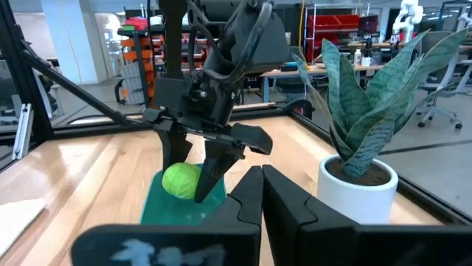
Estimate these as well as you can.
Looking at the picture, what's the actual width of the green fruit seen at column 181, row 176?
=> approximately 1.6 in
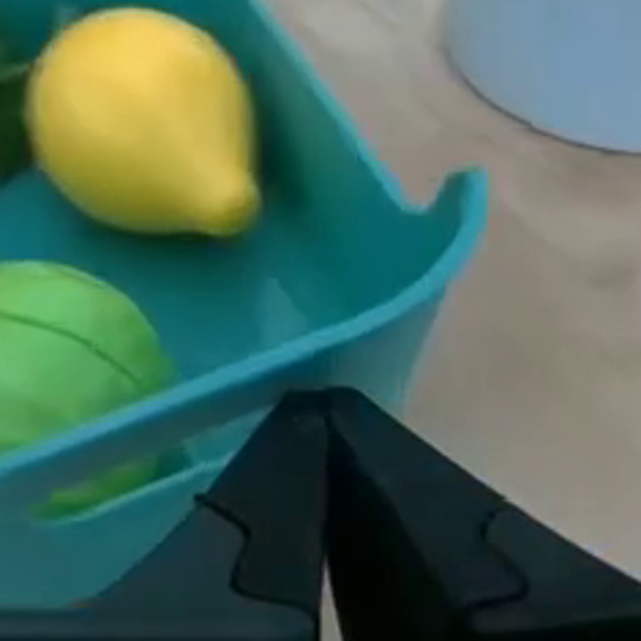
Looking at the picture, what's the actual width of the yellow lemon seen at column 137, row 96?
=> approximately 1.8 in
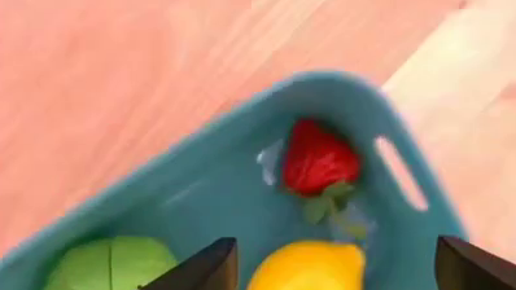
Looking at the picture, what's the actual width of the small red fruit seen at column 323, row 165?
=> approximately 1.2 in
